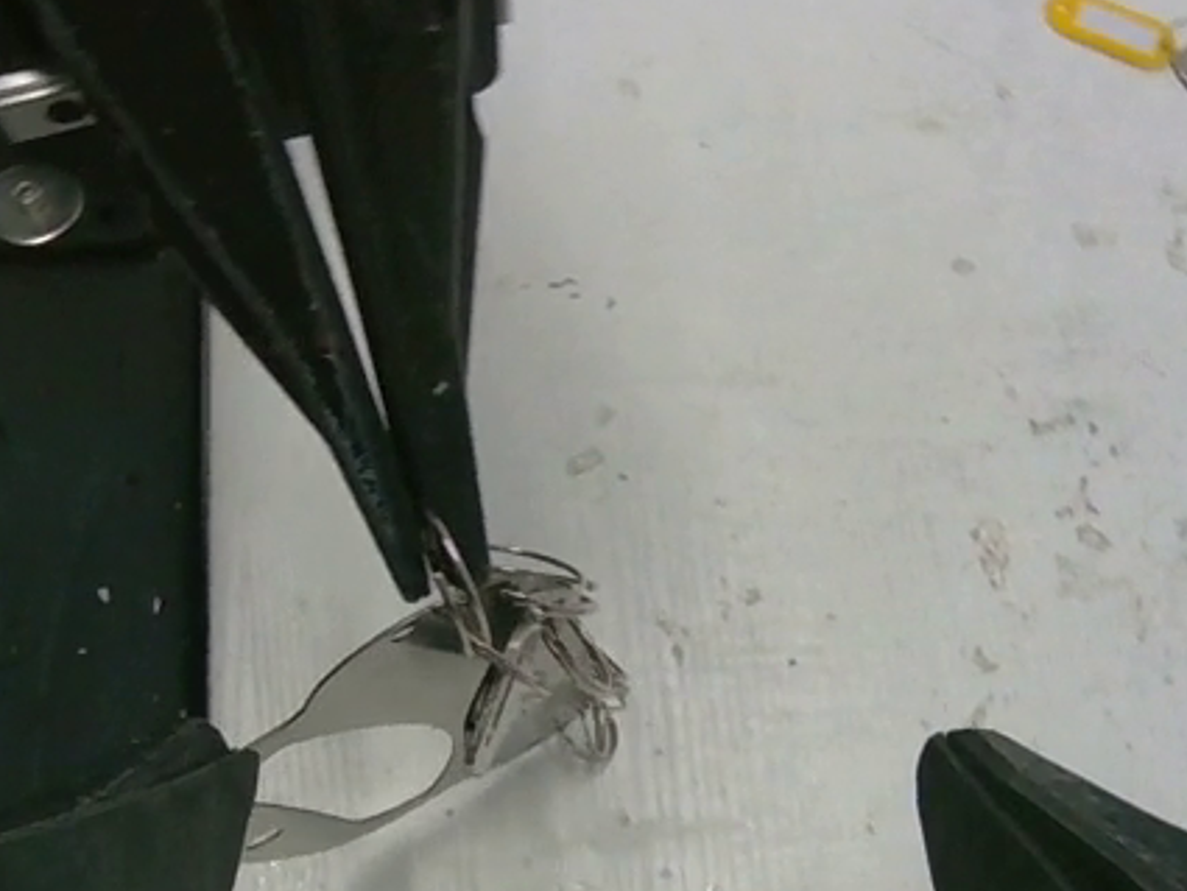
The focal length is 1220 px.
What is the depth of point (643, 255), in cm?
38.7
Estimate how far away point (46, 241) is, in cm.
36.3
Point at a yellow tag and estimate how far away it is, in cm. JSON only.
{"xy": [1076, 6], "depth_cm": 44.1}
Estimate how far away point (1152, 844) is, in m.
0.103
